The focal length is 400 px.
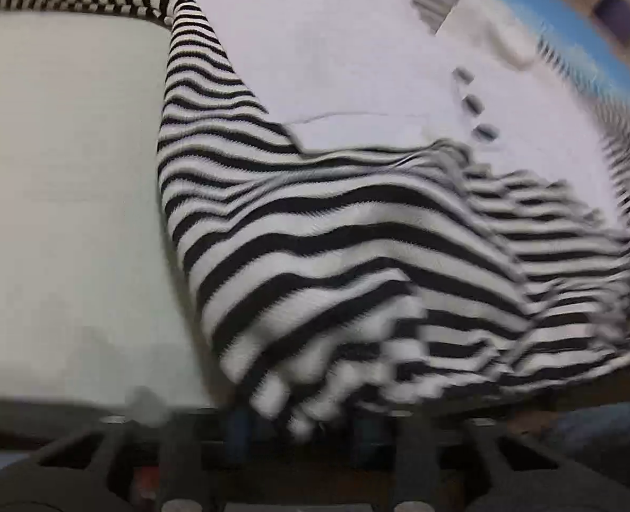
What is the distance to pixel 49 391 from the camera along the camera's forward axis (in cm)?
14.4

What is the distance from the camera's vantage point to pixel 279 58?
0.855ft

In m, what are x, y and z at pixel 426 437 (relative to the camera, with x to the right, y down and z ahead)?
(0.027, 0.042, 0.084)

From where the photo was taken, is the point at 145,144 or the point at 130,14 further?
the point at 130,14

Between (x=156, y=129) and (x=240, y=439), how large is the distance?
208 mm

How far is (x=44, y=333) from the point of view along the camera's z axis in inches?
6.13

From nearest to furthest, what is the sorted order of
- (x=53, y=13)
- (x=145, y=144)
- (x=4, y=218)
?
1. (x=4, y=218)
2. (x=145, y=144)
3. (x=53, y=13)

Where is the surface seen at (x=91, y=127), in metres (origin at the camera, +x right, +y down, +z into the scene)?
(-0.142, -0.087, 0.217)

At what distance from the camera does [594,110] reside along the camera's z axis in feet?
1.714

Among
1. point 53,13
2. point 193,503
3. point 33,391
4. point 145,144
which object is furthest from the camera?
point 53,13

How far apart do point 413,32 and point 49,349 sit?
0.407 metres

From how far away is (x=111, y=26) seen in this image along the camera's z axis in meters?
0.269

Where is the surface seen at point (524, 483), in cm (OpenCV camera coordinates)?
(4.0, 4.1, 5.8)

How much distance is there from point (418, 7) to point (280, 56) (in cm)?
23.9

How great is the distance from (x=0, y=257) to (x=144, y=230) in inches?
3.36

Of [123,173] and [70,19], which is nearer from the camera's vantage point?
[123,173]

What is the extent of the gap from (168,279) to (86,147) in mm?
107

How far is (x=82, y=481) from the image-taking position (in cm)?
5.5

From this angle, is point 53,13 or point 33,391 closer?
point 33,391

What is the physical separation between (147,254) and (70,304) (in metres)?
0.048

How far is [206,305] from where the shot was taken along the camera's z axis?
0.488ft

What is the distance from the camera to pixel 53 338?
15.7 centimetres

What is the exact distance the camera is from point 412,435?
0.279 feet
